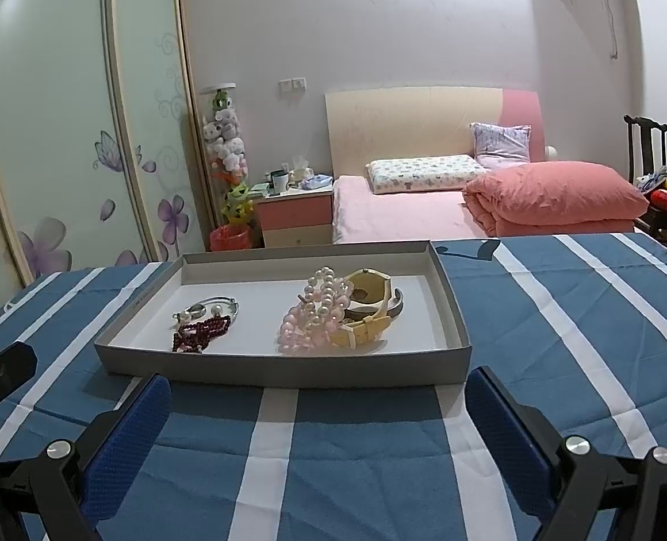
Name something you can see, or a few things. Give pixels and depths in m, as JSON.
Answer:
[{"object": "tray", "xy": [284, 371], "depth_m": 0.252}]

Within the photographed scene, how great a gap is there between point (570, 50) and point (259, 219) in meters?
2.600

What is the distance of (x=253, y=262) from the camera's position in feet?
1.448

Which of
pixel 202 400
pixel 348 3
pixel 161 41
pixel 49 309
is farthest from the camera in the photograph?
pixel 348 3

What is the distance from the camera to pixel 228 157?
2040mm

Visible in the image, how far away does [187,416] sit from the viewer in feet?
0.781

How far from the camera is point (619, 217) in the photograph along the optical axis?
1.007m

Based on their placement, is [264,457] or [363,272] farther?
[363,272]

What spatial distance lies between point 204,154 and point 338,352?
2.287 metres

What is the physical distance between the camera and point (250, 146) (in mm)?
2213

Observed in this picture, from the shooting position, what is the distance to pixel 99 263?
3.974 ft

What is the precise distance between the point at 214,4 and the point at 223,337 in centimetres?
244.4

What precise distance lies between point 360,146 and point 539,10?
1760mm

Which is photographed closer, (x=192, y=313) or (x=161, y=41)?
(x=192, y=313)

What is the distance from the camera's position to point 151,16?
1.447 metres

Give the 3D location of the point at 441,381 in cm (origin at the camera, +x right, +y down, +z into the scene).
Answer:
(8.0, 8.2, 24.5)

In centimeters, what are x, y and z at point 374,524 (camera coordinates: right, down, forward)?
(2.4, 13.8, 15.6)

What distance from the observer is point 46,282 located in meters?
0.516
